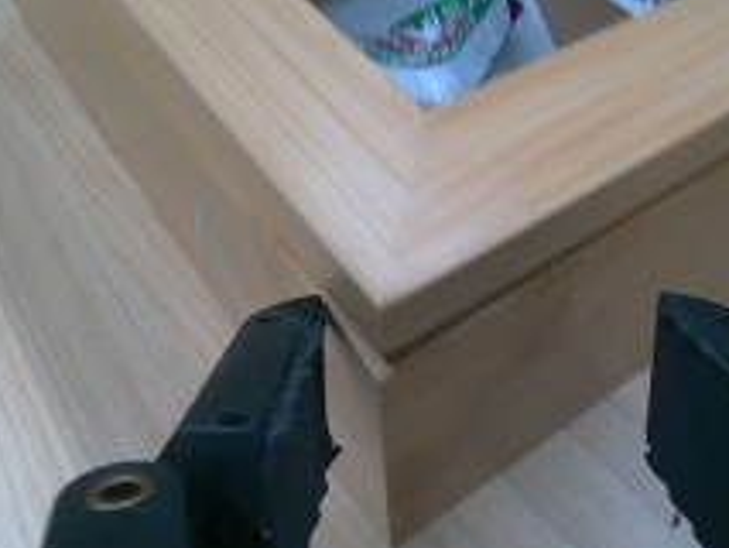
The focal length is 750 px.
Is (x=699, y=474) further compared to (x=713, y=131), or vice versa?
(x=713, y=131)

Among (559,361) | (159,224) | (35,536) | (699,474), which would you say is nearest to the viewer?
(699,474)

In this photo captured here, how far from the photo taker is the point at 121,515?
6.3 centimetres

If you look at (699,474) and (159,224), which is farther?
(159,224)

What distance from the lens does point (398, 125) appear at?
0.332ft

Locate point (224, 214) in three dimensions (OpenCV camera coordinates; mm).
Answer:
(-22, -9, 120)

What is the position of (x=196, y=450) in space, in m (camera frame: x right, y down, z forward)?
(-0.015, 0.016, 0.068)

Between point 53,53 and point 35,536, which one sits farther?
point 53,53

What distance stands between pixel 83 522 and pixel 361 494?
0.312 ft

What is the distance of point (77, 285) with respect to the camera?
7.91 inches

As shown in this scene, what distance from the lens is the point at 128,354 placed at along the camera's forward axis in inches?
7.39

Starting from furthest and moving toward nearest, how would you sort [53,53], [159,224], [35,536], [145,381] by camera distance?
[53,53], [159,224], [145,381], [35,536]

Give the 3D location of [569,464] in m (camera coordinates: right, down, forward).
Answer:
(0.047, 0.043, 0.164)

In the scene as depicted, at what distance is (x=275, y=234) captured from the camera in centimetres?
9.1

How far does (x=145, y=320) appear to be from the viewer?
19.3cm

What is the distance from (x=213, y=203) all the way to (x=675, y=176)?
0.07 m

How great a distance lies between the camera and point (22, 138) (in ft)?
0.77

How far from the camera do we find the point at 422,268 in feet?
0.28

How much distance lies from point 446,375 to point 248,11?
0.208ft

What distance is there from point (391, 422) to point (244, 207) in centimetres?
3.7

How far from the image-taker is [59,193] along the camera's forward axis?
0.22 meters

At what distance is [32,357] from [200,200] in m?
0.08

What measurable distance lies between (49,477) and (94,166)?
0.10 m
